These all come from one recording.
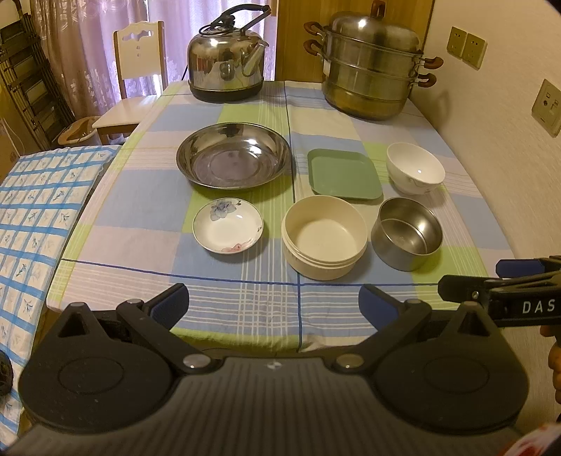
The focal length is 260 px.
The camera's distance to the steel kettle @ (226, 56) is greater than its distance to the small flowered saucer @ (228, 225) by 17.5 cm.
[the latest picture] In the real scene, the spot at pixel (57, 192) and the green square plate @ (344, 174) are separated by 105.8 cm, point to point.
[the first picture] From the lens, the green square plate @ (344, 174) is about 47.6 cm away.
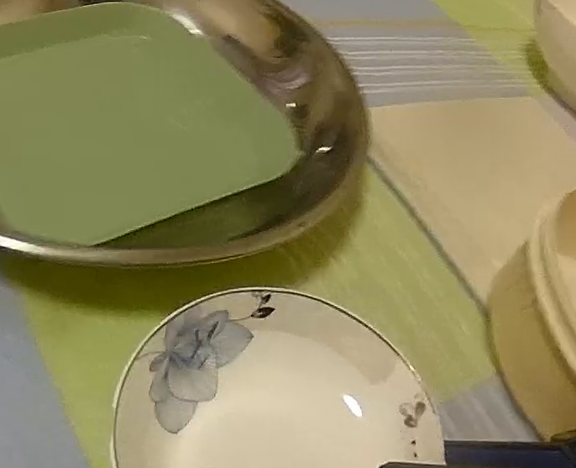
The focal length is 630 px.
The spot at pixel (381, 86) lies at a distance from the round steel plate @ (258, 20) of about 7.9 cm.
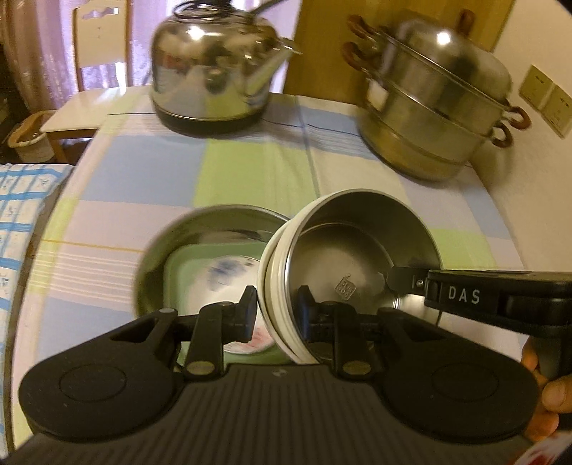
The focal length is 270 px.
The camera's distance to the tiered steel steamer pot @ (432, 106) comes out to 33.1 cm.
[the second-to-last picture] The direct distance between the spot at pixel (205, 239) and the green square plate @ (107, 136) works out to 7.3 cm.
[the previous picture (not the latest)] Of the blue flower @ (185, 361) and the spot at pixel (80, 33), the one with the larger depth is the spot at pixel (80, 33).
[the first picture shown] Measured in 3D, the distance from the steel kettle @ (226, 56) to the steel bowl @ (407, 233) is 58.5 cm.
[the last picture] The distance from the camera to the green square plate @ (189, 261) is 28.1 cm.
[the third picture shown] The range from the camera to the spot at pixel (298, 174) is 40.2 cm.
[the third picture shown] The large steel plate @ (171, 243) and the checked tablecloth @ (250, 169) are 17.4 cm apart.
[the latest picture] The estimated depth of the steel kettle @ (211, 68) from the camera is 32.7 cm.
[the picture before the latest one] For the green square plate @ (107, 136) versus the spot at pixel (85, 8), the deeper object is the spot at pixel (85, 8).
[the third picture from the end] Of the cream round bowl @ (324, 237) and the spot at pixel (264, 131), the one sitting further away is the spot at pixel (264, 131).
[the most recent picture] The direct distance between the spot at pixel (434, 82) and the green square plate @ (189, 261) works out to 41.6 cm.
